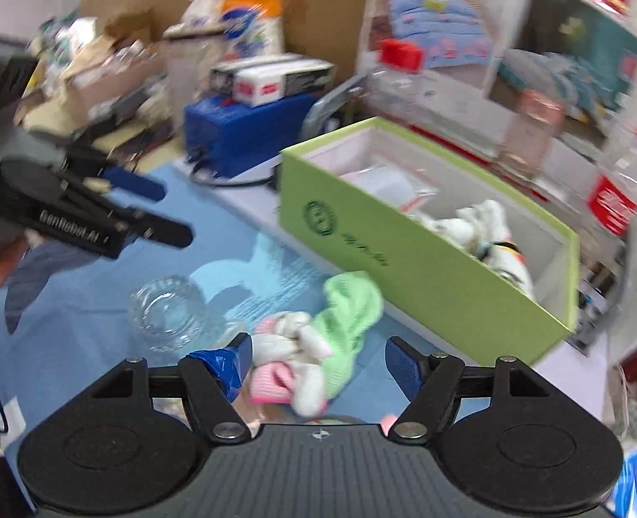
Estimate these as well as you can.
which one closer to camera, the surface at 552,279 or the surface at 142,291? Answer: surface at 142,291
Please determine how far apart the surface at 304,249 and the surface at 552,279 are. Give it in mm. Leave out the unit. Answer: 256
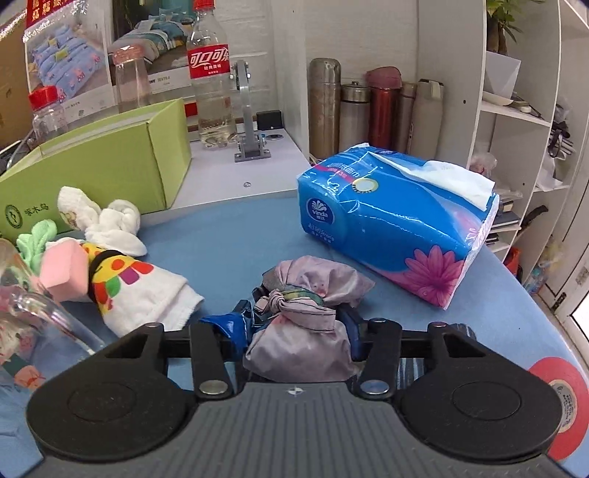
which one closer to camera, the surface at 518,360 or the surface at 447,151? Answer: surface at 518,360
Please determine how far apart the surface at 101,213 and the surface at 447,151 are. Give it in mm. Leave out the unit. Answer: 573
